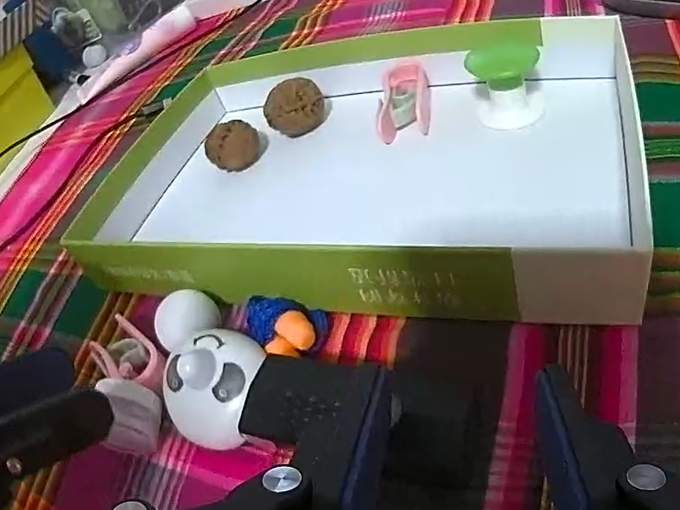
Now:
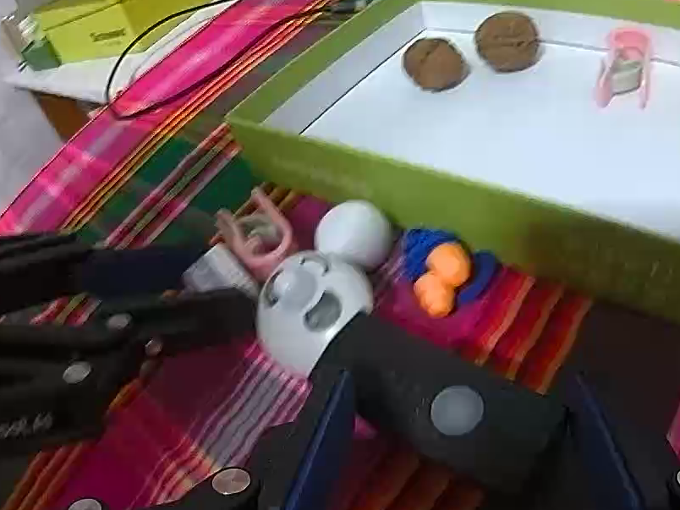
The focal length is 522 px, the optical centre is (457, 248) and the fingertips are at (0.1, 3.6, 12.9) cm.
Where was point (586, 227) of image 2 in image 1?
[370, 258]
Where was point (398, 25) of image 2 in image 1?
[200, 116]
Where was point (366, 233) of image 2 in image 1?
[195, 316]
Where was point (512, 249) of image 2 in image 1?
[319, 296]
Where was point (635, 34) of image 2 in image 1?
[408, 67]
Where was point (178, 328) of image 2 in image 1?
[32, 441]
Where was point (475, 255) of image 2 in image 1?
[310, 312]
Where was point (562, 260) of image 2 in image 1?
[361, 293]
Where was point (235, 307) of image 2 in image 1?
[85, 405]
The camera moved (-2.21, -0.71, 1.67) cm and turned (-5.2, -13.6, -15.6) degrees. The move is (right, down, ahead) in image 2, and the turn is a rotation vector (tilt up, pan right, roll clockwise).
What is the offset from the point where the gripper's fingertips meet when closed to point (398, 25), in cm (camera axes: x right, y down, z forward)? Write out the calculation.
In image 1: (200, 116)
Lens distortion: too large to triangulate
Depth ≈ 27.3 cm
Right of the camera ≈ -3.3 cm
Down from the camera ≈ -12.5 cm
Offset = (right, down, depth) - fingertips = (-3.3, -12.5, 27.3) - (0.1, 3.6, 12.9) = (-3.4, -16.1, 14.4) cm
Between the fingers? no
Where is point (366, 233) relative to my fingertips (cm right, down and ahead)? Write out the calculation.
In image 1: (195, 316)
Lens distortion: too large to triangulate
Depth ≈ 16.8 cm
Right of the camera = (x - centre x) · depth / focal length = (366 - 457) · 16.8 / 522 = -2.9 cm
Down from the camera = (y - centre y) · depth / focal length = (233 - 248) · 16.8 / 522 = -0.5 cm
Offset = (right, down, depth) - fingertips = (-2.9, -0.5, 16.8) - (0.1, 3.6, 12.9) = (-3.0, -4.1, 3.9) cm
Between the fingers? no
